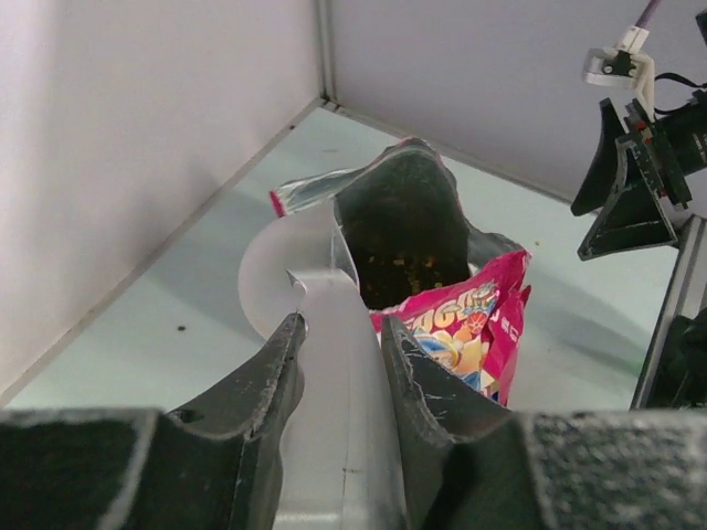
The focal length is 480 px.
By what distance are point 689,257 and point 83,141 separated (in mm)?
895

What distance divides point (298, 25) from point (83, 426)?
94.7 centimetres

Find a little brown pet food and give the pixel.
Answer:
(402, 265)

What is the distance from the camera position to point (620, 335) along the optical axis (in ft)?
2.201

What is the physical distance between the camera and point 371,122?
971 millimetres

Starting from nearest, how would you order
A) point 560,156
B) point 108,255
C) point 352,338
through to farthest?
1. point 352,338
2. point 108,255
3. point 560,156

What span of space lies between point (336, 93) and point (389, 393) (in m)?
0.998

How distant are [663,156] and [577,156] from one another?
0.458 metres

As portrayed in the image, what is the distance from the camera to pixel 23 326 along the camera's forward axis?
633mm

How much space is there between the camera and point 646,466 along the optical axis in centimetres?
3.1

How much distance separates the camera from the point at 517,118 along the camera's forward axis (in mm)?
833

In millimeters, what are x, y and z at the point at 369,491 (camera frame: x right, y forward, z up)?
(3, 92, -44)

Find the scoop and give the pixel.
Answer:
(286,276)

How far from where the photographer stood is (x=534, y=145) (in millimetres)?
852

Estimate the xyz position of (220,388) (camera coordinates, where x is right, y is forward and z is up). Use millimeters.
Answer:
(-25, 89, -23)

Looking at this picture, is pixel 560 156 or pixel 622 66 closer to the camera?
pixel 622 66

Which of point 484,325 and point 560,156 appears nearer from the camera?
point 484,325

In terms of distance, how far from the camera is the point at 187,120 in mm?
729

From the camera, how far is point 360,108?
102.3 cm
